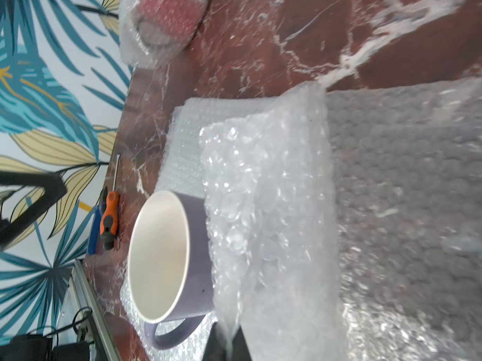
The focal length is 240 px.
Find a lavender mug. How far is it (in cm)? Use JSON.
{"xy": [168, 250], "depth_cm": 20.0}
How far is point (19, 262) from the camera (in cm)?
59.6
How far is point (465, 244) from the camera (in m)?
0.121
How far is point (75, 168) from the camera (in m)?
0.626
